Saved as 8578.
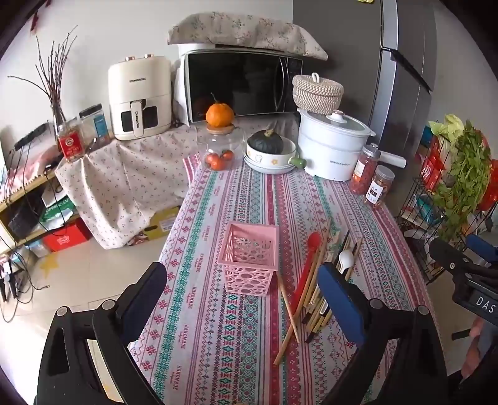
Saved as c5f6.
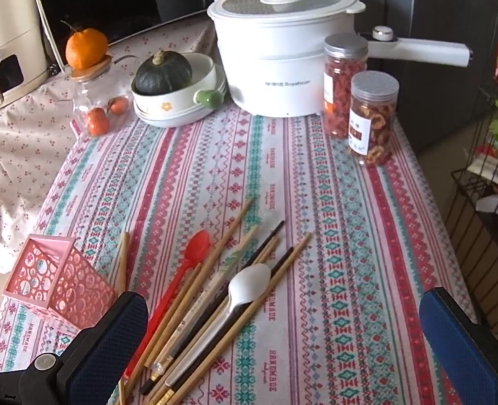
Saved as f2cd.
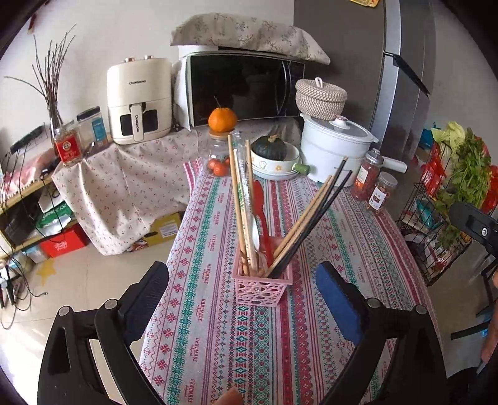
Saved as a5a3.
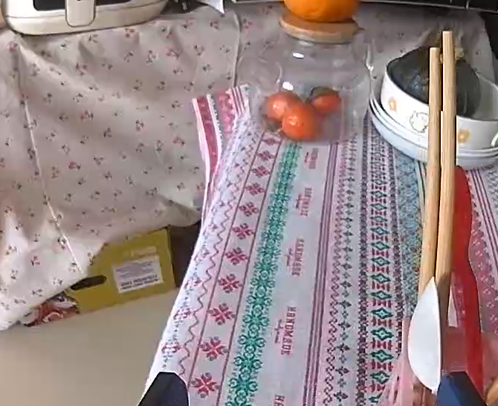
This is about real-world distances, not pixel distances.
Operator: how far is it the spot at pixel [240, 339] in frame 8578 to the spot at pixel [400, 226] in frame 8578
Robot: 68.6 cm
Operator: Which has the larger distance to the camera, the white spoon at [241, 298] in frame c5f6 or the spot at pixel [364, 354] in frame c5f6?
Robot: The white spoon at [241, 298] in frame c5f6
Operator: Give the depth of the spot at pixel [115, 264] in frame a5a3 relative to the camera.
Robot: 66.3 cm
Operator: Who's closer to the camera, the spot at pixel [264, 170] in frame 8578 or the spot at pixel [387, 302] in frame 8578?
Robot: The spot at pixel [387, 302] in frame 8578
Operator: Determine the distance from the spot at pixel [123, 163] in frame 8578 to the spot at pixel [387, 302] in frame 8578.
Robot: 85.6 cm
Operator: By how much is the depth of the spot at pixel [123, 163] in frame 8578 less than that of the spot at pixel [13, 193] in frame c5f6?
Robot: 11.4 cm
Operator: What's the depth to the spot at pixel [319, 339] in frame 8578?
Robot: 23.6 cm
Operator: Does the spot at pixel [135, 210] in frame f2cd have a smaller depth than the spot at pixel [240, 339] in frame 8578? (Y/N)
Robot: N
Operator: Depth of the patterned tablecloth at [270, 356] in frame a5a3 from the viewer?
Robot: 29.9 cm
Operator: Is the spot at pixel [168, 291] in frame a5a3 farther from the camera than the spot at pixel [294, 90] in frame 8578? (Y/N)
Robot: Y
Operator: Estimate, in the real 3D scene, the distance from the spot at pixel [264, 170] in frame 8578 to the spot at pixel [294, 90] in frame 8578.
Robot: 29.5 cm
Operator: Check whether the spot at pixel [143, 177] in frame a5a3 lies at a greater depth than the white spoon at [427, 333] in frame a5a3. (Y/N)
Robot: Y
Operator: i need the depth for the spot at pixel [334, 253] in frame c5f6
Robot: 34.2 cm
